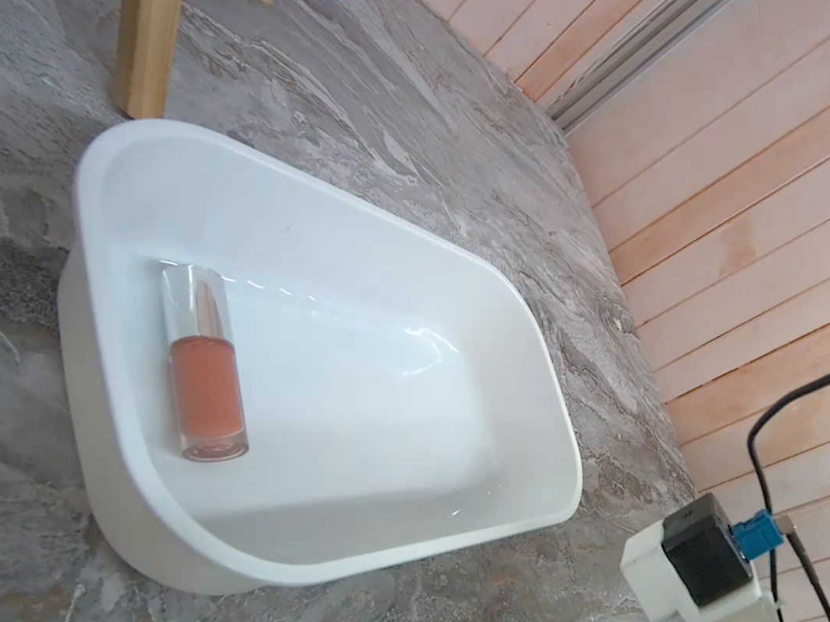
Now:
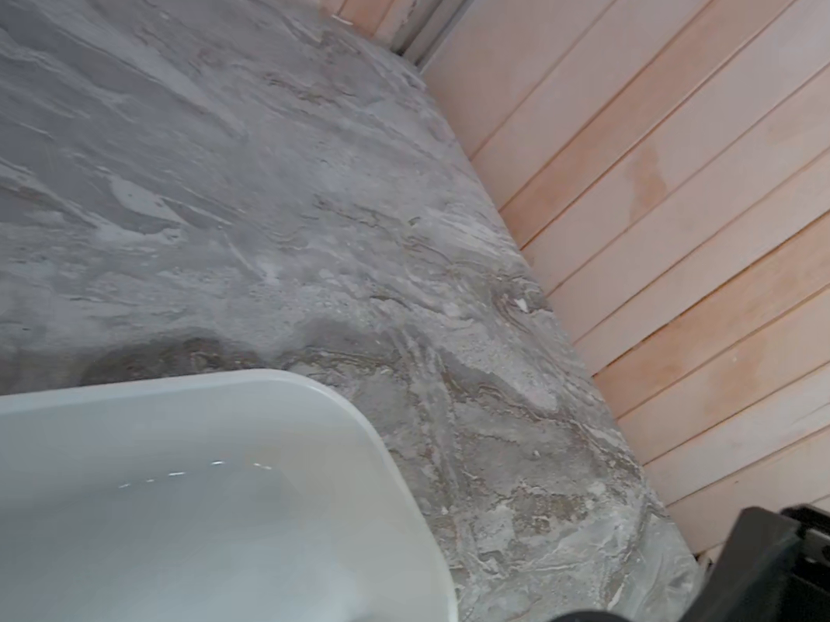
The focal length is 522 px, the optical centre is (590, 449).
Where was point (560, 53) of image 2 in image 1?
[684, 138]
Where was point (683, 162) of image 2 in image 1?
[773, 235]
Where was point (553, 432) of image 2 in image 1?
[633, 427]
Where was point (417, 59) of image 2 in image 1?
[564, 126]
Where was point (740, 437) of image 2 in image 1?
[790, 479]
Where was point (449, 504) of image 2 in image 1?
hidden
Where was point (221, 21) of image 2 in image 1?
[451, 61]
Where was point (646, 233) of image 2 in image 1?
[731, 288]
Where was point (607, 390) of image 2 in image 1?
[675, 417]
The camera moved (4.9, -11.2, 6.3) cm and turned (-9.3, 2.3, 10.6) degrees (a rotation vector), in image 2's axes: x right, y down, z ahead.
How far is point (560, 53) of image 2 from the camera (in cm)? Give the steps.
Same point in image 1: (684, 138)
Lens distortion: small, but non-square pixels can throw off triangulation
Depth by eye ≈ 59.5 cm
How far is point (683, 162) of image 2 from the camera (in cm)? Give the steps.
Same point in image 1: (773, 235)
Lens distortion: small, but non-square pixels can throw off triangulation
Depth by eye ≈ 58.7 cm
